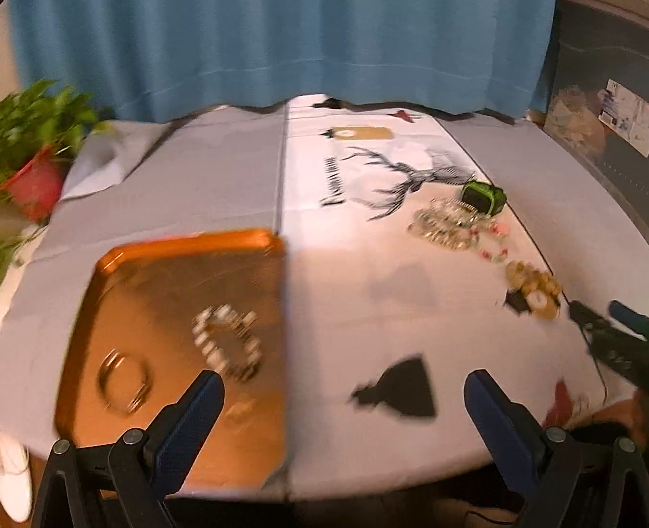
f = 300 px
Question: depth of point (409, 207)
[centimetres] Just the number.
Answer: 36.0

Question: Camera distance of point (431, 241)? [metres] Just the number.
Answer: 0.320

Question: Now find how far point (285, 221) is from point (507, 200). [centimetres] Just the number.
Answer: 32.2

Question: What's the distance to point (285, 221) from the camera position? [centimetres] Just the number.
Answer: 34.8

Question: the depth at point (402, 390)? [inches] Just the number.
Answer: 8.4

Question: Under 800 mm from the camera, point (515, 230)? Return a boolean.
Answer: True

